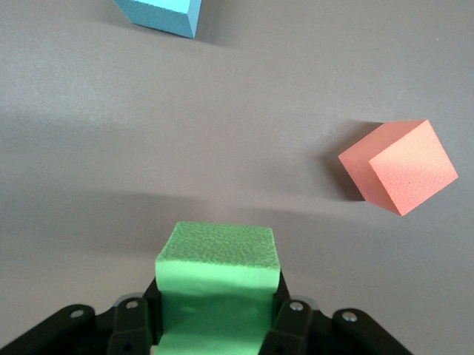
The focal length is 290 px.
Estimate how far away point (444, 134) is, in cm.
29.9
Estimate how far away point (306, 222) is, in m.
0.30
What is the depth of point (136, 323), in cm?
10.1
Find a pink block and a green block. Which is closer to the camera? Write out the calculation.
Pink block: pixel (398, 166), depth ≈ 23.3 cm
Green block: pixel (218, 270), depth ≈ 12.2 cm
Comparison: 12.2 < 23.3
Closer: green block
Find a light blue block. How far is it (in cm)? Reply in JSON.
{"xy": [175, 16], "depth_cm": 22.1}
